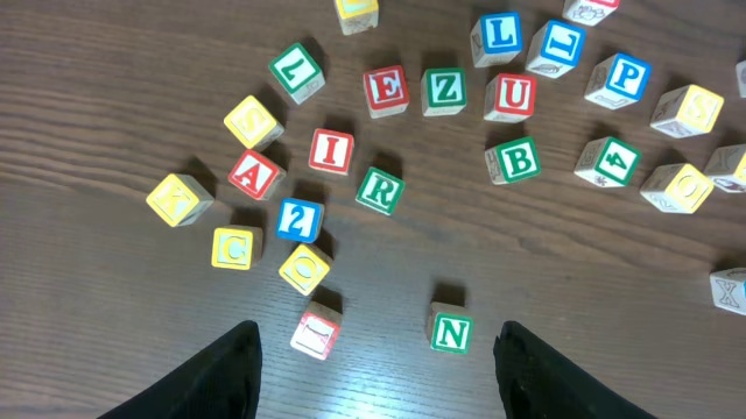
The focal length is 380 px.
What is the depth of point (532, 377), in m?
0.074
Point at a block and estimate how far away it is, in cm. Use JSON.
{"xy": [254, 174], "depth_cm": 28.6}
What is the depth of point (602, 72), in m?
0.303
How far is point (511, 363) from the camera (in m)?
0.086
